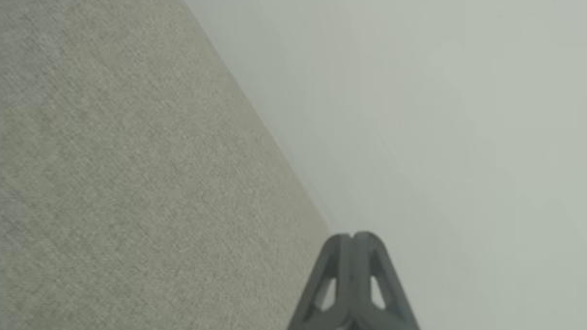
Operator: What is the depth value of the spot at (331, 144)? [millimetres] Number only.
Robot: 663
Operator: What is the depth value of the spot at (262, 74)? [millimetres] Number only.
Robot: 632
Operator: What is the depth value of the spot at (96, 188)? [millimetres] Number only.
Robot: 225
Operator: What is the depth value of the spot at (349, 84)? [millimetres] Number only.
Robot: 618
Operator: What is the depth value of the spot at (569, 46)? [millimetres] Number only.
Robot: 547
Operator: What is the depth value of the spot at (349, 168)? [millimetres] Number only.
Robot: 676
